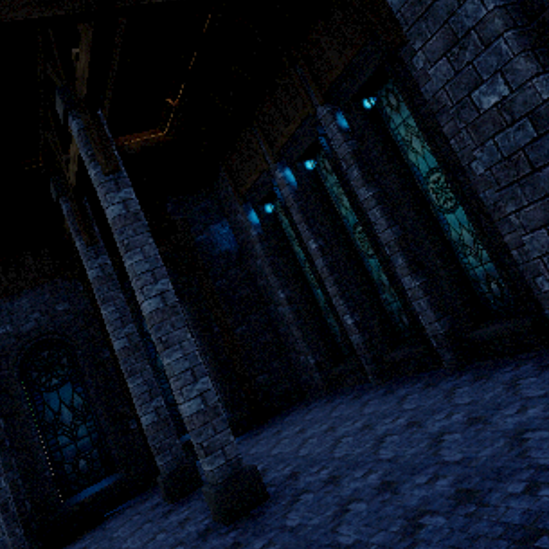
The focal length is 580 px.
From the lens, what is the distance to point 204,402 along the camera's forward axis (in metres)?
9.24

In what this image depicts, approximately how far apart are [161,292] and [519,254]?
218 inches

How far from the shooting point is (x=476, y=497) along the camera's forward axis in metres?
5.55

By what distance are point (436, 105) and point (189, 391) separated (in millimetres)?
5808

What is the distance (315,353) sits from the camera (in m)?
16.5

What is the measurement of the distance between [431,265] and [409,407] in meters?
2.56

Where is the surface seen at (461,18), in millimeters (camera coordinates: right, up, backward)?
(1380, 1878, -3867)

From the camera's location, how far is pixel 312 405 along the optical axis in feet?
51.9

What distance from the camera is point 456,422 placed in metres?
8.01

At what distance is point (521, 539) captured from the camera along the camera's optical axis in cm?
451

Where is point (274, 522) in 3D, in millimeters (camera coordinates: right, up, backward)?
(51, -2986, -7973)

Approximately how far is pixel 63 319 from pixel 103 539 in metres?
5.75

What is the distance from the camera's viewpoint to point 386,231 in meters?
11.2

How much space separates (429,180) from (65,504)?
38.1 feet

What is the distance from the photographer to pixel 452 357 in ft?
35.9

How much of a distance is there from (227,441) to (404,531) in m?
4.00

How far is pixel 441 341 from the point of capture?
11.0 meters

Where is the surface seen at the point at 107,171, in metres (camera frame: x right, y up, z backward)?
(-2.66, 1.72, -9.34)
